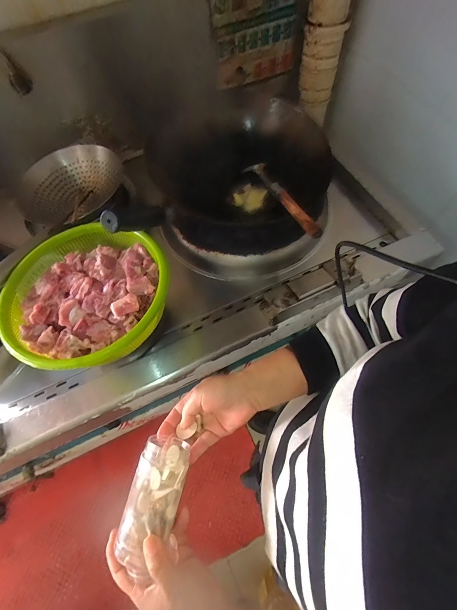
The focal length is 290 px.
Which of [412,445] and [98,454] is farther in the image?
[98,454]

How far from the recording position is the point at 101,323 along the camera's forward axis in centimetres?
50.9

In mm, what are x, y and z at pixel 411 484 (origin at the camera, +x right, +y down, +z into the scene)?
(108, 105, 173)

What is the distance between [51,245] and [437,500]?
0.626 metres

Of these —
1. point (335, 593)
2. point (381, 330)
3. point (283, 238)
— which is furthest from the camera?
point (283, 238)

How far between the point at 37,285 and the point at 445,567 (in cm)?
62.3

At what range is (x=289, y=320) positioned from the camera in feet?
2.106

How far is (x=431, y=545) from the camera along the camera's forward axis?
0.514 feet

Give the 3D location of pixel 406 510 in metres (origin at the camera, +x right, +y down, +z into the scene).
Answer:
(0.103, 0.119, 0.170)

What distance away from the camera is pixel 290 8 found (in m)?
0.766

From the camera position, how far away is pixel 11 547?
3.942ft

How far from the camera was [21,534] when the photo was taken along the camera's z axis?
121.6cm

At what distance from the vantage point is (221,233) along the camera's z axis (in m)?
0.695

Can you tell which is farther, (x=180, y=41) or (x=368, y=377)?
(x=180, y=41)

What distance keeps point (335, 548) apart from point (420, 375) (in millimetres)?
124

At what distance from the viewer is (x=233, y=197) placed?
78.5cm

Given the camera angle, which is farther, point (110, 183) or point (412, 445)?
point (110, 183)

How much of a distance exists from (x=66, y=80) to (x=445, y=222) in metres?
1.095

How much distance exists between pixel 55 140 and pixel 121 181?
21.5 cm

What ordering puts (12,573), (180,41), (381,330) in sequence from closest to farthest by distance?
(381,330), (180,41), (12,573)

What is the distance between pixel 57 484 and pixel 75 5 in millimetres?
1622

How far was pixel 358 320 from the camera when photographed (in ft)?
1.178

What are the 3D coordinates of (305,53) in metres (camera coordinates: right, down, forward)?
(0.229, -0.745, 0.870)
